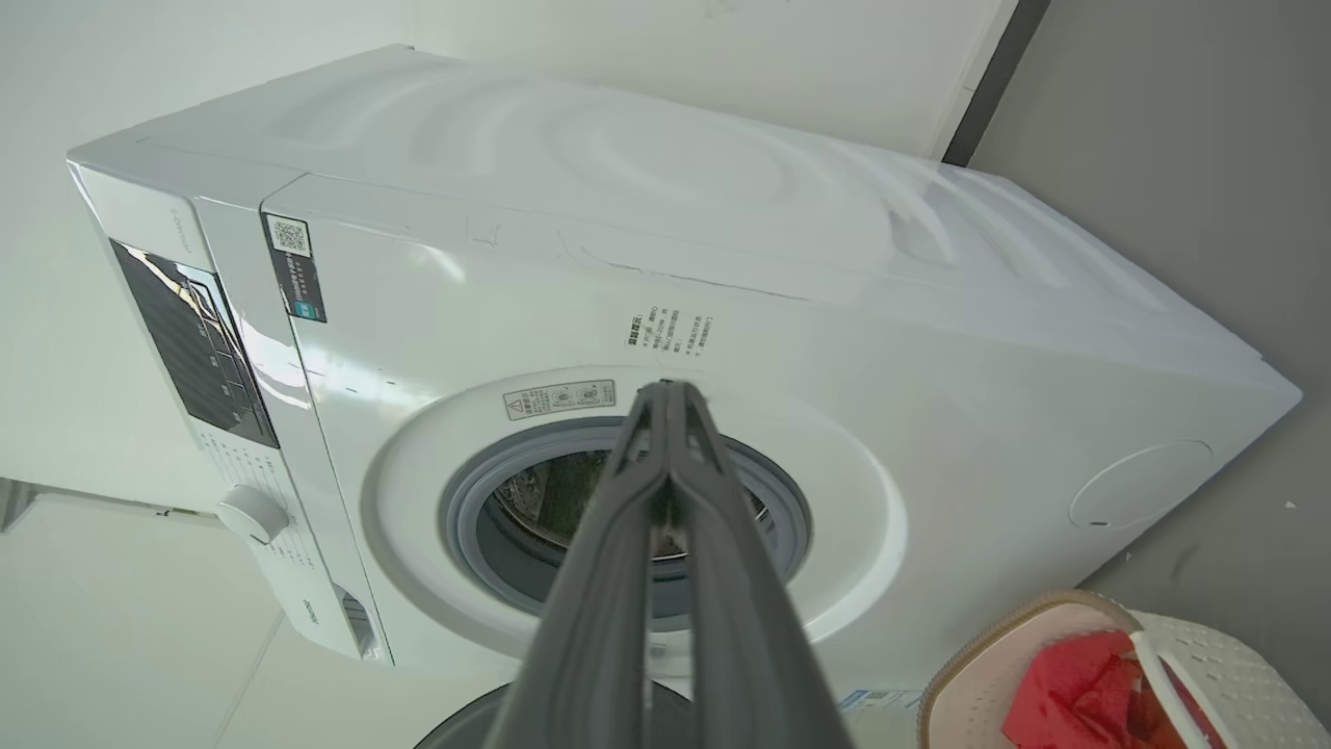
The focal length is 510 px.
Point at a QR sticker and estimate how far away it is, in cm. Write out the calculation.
Pixel: (294, 266)
Edges: (283, 217), (308, 320)
Size in the image = sqrt((308 - 283)^2 + (320 - 217)^2) = 106 px
Real size: about 6.3 cm
Distance = focal length * real size / size in the image = 510 * 6.3 / 106 = 30.3 cm
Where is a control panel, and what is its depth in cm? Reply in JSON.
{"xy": [192, 343], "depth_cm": 33.7}
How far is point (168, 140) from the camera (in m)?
0.302
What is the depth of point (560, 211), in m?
0.326
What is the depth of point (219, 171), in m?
0.287
